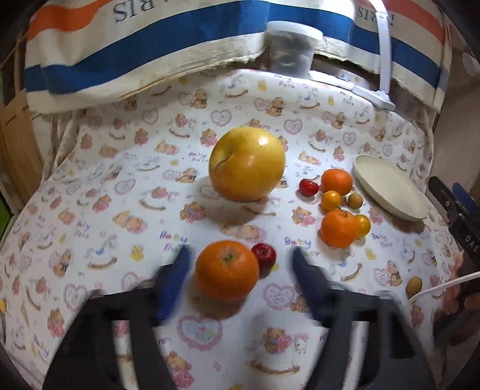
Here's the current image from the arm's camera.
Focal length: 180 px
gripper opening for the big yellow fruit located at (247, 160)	8.3 cm
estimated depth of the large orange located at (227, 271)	11.9 cm
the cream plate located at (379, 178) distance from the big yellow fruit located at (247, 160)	31.7 cm
